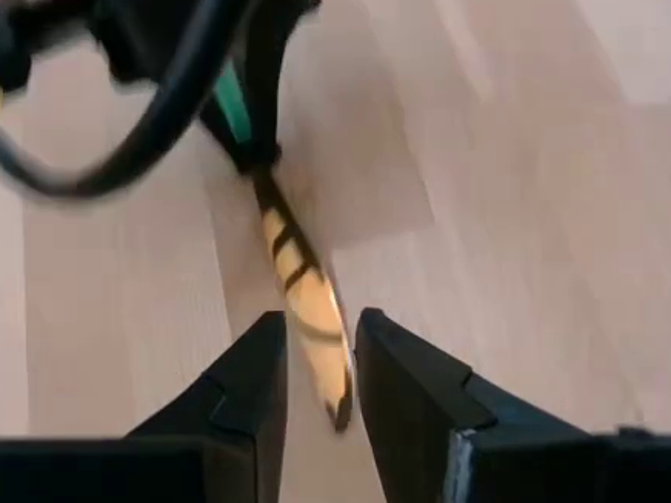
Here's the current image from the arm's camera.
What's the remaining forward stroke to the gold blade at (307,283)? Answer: 97 mm
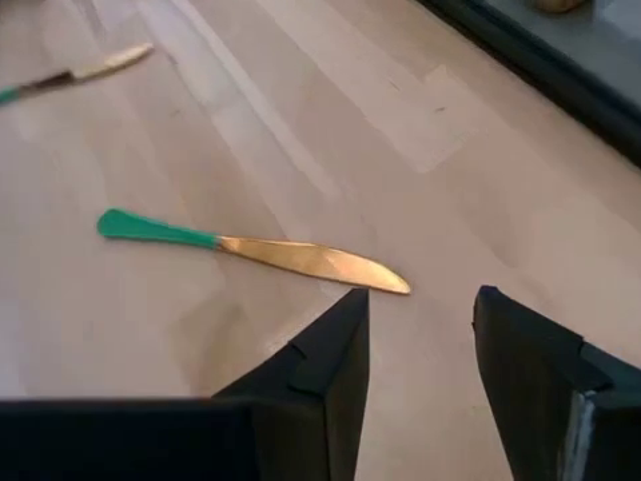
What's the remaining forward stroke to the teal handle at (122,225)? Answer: 192 mm
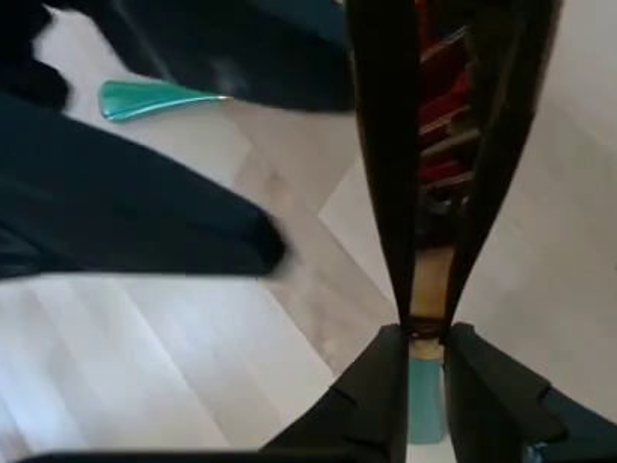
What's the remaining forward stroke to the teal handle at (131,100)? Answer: 180 mm
